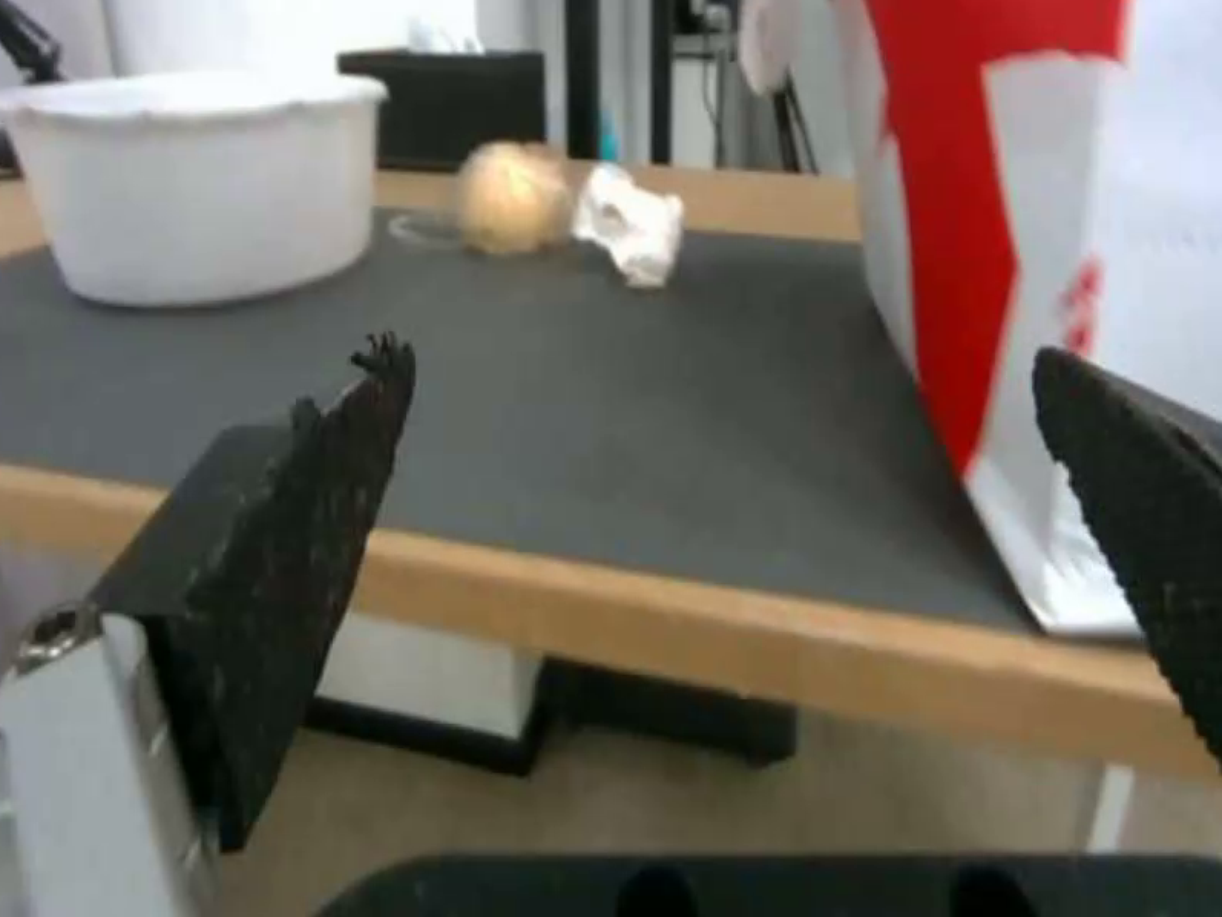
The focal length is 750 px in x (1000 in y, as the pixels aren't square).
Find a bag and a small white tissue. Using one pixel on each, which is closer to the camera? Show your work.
Bag: pixel (1121, 25), depth ~ 19.4 cm
Small white tissue: pixel (635, 224), depth ~ 50.4 cm
Compare the depths: 19.4 < 50.4
Closer: bag
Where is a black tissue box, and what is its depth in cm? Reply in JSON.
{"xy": [451, 101], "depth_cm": 82.5}
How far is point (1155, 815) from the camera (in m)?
1.123
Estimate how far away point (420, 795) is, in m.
1.170
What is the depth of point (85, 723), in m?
0.062
